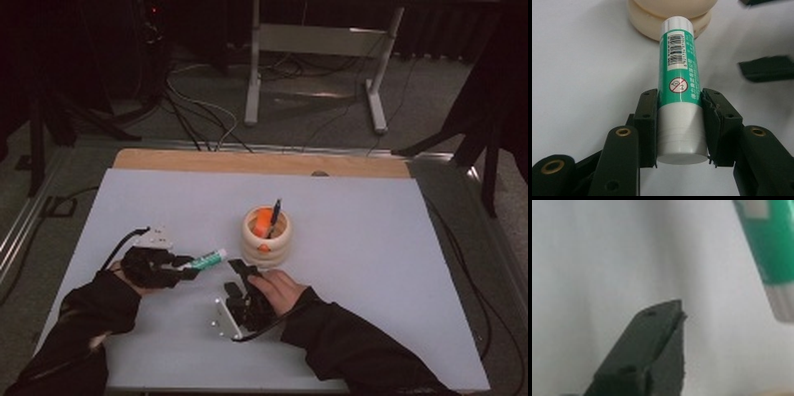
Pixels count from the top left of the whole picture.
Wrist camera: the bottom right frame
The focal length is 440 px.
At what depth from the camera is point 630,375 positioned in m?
0.070

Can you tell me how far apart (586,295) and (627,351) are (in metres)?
0.076

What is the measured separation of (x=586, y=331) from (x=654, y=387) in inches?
3.02

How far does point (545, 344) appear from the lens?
13.4 centimetres

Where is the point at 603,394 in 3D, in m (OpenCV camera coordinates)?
(-0.009, 0.015, 0.071)

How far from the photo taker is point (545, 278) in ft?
0.455

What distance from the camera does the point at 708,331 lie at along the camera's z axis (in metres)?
0.204

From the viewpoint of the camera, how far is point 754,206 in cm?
12.3

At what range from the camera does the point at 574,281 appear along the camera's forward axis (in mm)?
148

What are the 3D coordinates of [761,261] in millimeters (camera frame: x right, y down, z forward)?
(30, -11, 130)

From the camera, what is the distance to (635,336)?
8.3cm

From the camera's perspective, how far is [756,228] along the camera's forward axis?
0.126 metres

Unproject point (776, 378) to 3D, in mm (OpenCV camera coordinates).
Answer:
(68, 48, 250)

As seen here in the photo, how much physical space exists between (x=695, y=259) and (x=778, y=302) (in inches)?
3.14

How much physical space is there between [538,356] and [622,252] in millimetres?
54

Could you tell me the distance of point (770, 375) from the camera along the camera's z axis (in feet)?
0.804

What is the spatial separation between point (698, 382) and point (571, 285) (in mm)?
74
